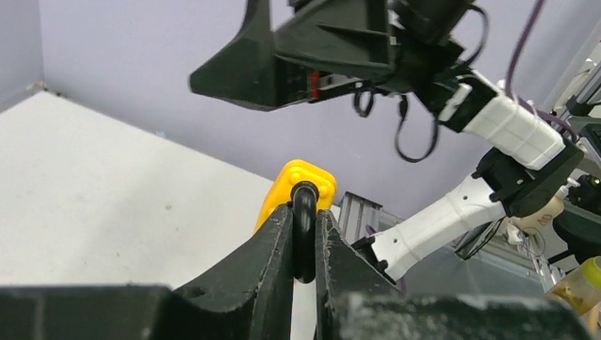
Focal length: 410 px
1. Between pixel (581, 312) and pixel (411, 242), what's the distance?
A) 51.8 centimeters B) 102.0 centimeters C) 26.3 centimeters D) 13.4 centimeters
A)
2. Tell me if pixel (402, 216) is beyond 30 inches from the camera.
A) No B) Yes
B)
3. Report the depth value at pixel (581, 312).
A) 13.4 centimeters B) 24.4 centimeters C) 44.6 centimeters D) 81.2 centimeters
D)
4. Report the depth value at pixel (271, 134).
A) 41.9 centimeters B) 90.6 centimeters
B)
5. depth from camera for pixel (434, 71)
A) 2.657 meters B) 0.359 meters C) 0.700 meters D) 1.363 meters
B)
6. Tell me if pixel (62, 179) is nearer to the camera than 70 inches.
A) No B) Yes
B)
